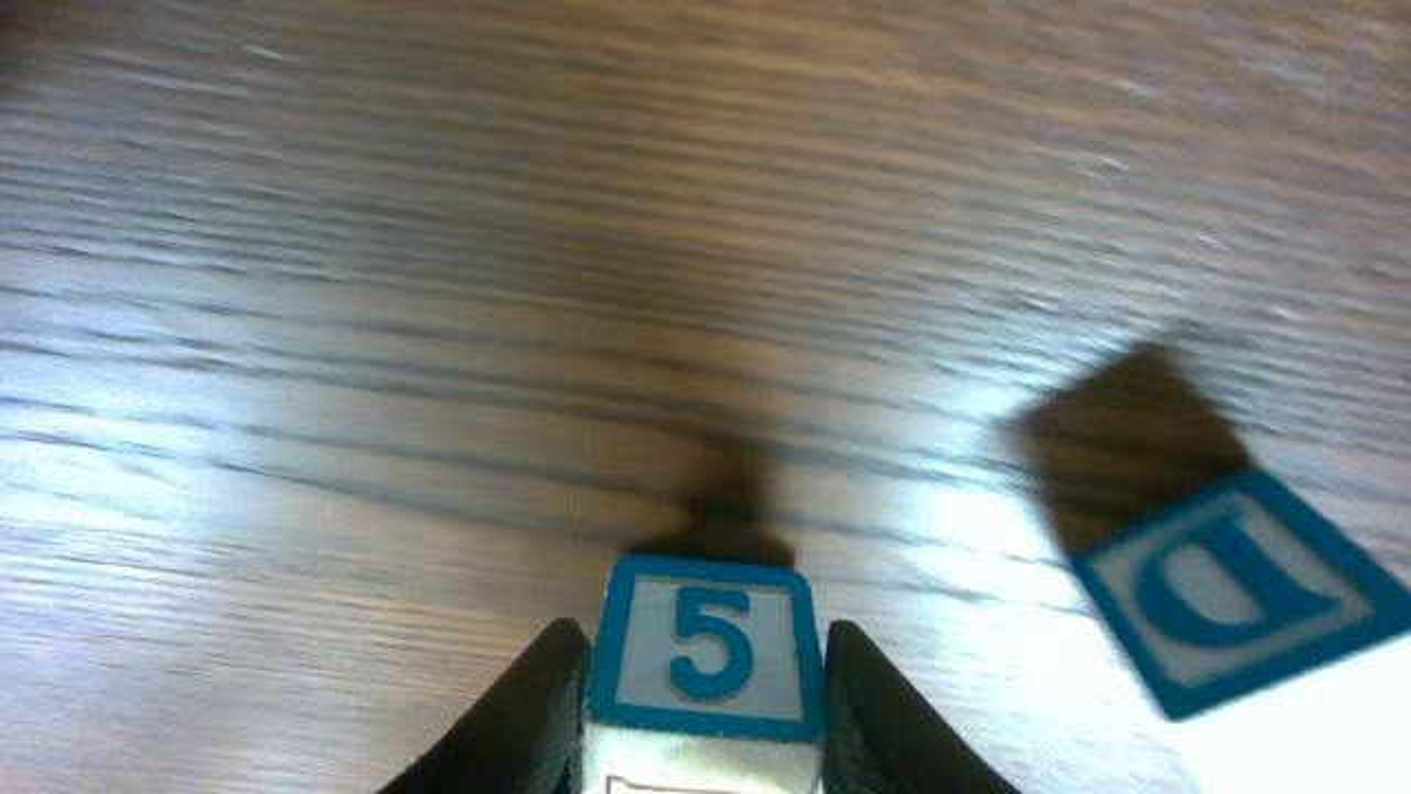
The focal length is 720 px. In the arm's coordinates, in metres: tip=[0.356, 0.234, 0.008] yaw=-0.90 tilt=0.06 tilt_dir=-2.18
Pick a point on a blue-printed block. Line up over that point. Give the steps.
Blue-printed block: at (1242, 596)
Spot straight below the gripper: (697, 657)
Error right in the picture ≈ 0.068 m
Error up in the picture ≈ 0.013 m
Picture right, in the arm's axes = (cos(yaw), sin(yaw)) = (cos(-0.90), sin(-0.90)) = (0.622, -0.783)
Picture up, in the arm's axes = (-sin(yaw), cos(yaw)) = (0.783, 0.622)
Move = error right * picture right + error up * picture up = 0.068 * (0.622, -0.783) + 0.013 * (0.783, 0.622) = (0.052, -0.045) m
Goal = tip + move = (0.356, 0.234) + (0.052, -0.045) = (0.408, 0.189) m
Length of the move = sqrt(0.052^2 + (-0.045)^2) = 0.069 m
Lined up to begin with (within 0.02 m)? 0.069 >= 0.02, so no
